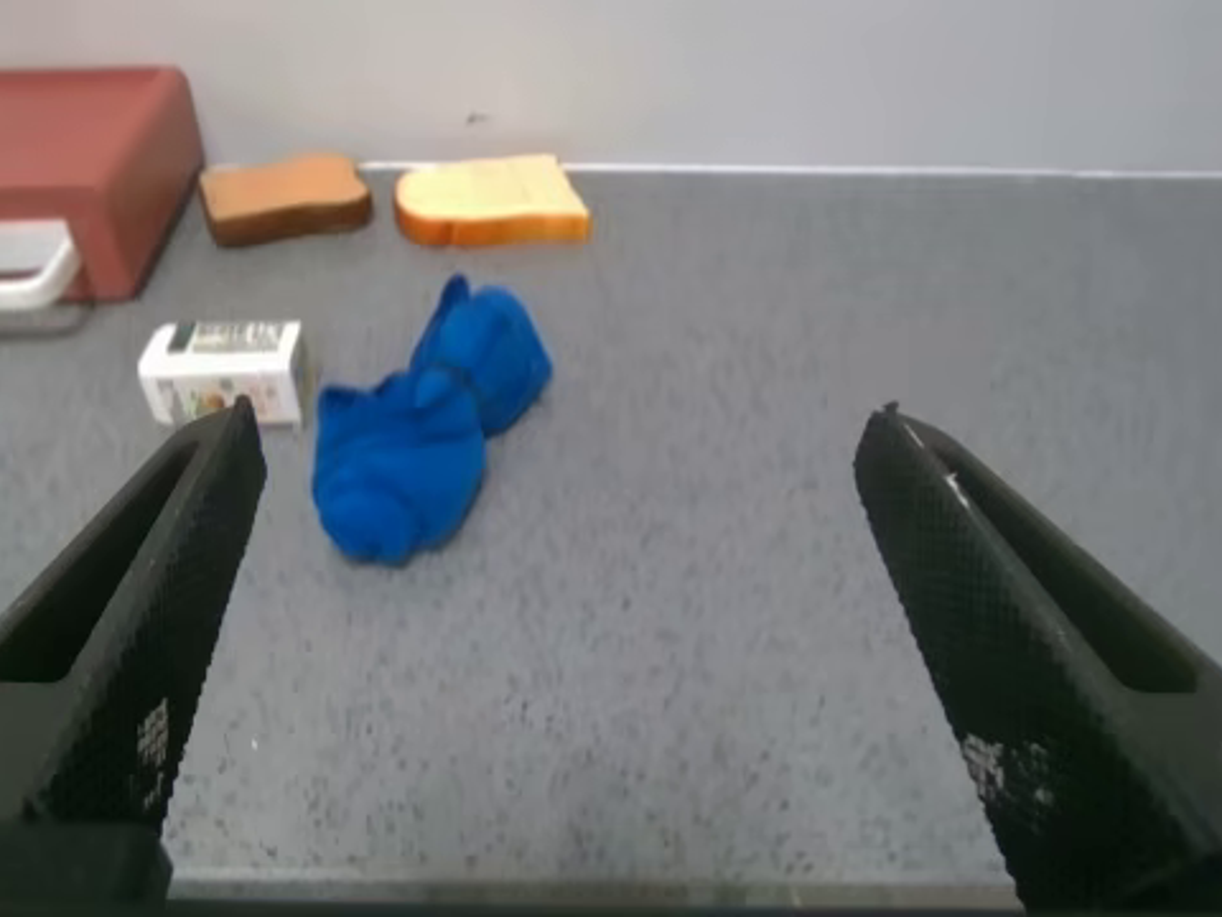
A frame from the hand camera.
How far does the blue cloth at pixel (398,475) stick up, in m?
0.056
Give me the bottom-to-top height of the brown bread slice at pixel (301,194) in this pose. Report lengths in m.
0.025
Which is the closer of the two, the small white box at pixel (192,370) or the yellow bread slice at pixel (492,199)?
small white box
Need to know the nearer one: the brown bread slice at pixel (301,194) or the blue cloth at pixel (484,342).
blue cloth
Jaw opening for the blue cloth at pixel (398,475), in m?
0.075
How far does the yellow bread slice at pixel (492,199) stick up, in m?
0.020
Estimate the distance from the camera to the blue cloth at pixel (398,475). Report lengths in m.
0.346
